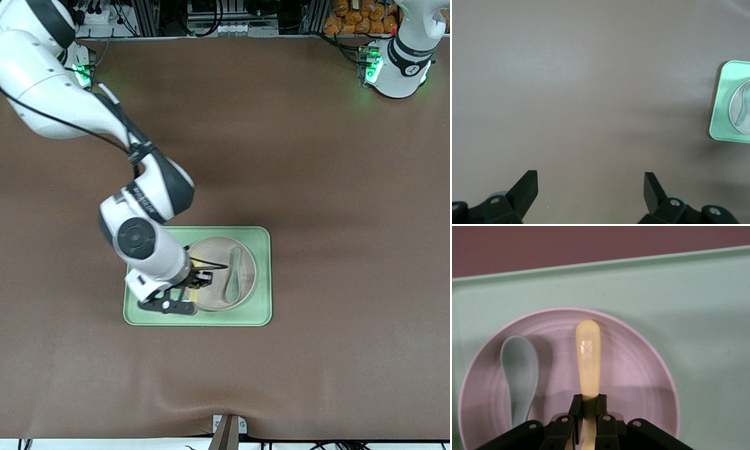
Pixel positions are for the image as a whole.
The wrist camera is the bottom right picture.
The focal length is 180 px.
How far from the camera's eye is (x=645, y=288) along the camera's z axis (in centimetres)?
17.5

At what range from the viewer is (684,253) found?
165 mm

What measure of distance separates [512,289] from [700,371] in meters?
0.20

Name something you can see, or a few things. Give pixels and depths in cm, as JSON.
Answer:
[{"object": "round beige-white plate", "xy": [638, 379], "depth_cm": 17.6}, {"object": "pale yellow plastic fork", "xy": [588, 358], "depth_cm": 14.6}, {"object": "grey-green spoon", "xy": [519, 374], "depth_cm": 16.9}]

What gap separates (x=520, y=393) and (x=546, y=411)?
32 mm

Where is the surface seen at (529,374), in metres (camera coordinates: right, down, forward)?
(-0.068, 0.033, 0.169)

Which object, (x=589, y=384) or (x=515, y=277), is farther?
(x=515, y=277)

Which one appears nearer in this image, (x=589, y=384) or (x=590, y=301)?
(x=589, y=384)

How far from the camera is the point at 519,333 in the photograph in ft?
0.56

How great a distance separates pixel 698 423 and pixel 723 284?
0.452 feet

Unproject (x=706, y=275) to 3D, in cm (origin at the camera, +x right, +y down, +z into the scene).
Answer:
(10.1, -6.0, 17.2)

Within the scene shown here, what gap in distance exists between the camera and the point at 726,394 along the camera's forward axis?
6.94 inches

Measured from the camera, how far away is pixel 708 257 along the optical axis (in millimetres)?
169

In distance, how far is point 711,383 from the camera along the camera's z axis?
17.6 cm

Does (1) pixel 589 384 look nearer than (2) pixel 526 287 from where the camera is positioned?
Yes

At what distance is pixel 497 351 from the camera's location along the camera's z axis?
168 millimetres

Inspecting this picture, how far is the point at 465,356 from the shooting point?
187mm

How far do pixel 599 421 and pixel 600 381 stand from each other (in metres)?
0.06
